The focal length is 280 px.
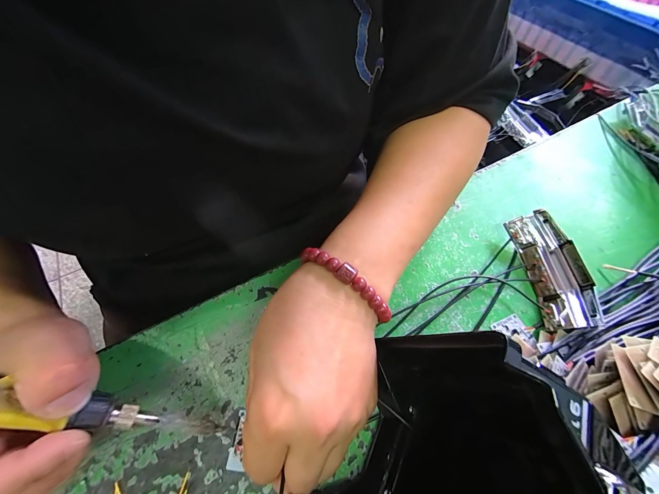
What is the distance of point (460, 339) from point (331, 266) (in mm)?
72

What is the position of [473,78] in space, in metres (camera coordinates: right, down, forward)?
(0.103, -0.120, 0.201)

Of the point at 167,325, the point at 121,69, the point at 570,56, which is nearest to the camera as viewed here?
the point at 121,69

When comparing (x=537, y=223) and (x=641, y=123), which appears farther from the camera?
(x=641, y=123)

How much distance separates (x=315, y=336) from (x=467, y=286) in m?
0.153

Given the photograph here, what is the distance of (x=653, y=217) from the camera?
0.276m

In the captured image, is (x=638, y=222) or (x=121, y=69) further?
(x=638, y=222)

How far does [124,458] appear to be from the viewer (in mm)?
178

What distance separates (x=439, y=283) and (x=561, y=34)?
0.860 metres

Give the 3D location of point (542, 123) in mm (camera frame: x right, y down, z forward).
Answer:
(364, -211, 480)

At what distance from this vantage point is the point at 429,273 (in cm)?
24.4

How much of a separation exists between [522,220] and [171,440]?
0.316 m

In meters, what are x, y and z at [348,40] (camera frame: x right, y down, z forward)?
(0.010, -0.111, 0.152)

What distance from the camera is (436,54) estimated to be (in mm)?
177

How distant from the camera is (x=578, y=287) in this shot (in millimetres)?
219

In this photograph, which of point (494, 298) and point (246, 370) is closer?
point (246, 370)

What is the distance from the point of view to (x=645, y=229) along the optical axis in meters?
0.269

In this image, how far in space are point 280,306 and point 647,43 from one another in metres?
0.902

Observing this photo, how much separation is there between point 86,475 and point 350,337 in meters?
0.187

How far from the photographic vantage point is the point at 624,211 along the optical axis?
0.931 ft

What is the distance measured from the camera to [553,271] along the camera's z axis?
23.0cm

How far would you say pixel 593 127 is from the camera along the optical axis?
0.348m

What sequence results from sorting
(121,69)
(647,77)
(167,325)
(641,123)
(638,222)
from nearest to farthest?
(121,69) < (167,325) < (638,222) < (641,123) < (647,77)
